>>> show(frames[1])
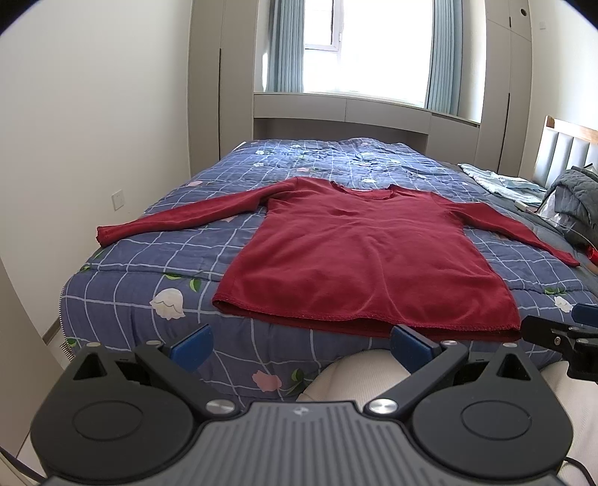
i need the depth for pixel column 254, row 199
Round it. 54 cm.
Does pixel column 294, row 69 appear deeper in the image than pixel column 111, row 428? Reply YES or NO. YES.
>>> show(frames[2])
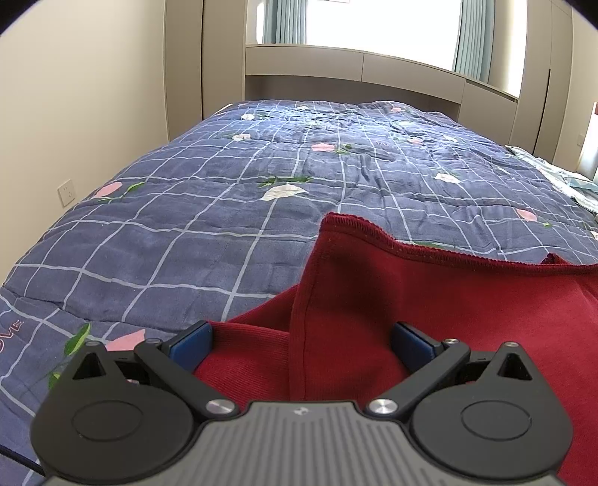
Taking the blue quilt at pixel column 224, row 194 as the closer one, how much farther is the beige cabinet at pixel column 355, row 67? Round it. 102 cm.
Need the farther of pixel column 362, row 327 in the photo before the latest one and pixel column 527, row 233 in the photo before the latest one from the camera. Pixel column 527, row 233 in the photo before the latest one.
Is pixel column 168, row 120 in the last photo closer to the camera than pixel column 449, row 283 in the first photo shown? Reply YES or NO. NO.
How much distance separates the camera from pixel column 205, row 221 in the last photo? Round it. 24 cm.
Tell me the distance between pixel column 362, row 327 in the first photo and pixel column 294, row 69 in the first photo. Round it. 243 cm.
